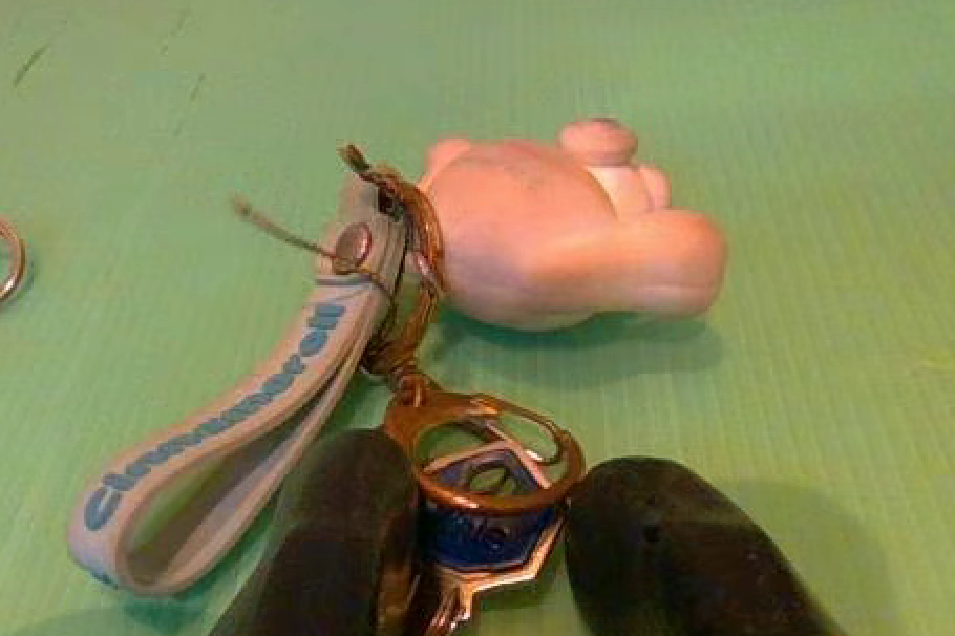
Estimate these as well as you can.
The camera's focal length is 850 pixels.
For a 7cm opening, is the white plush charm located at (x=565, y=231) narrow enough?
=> yep
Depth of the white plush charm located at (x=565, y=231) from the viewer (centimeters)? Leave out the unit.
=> 10.5
